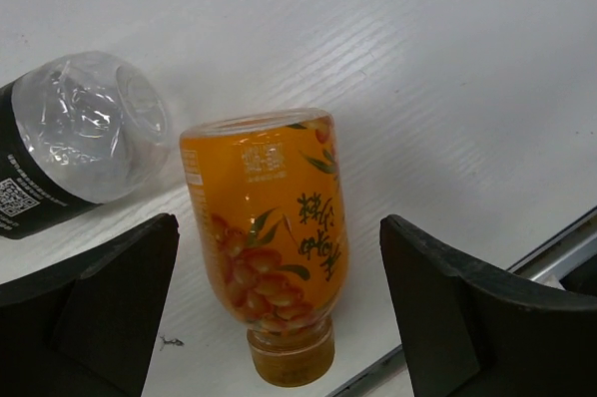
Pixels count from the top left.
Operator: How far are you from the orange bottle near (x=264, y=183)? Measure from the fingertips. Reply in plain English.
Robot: Distance from the claw tips to the orange bottle is estimated at 2 cm.
